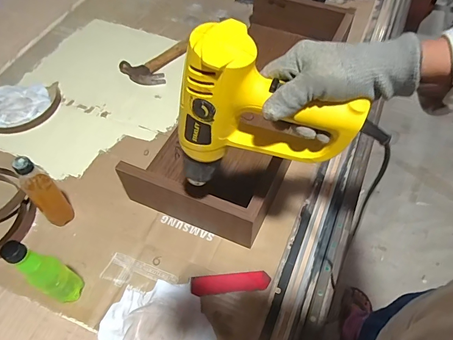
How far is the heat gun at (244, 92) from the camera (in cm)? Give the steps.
Edges: (179, 136), (390, 137)
Real size ~ 26.2 cm
Apparent size = sqrt((390 - 179)**2 + (137 - 136)**2) = 211 px
Focal length ~ 340 px
Distance from the camera = focal length * real size / apparent size = 340 * 26.2 / 211 = 42.2 cm
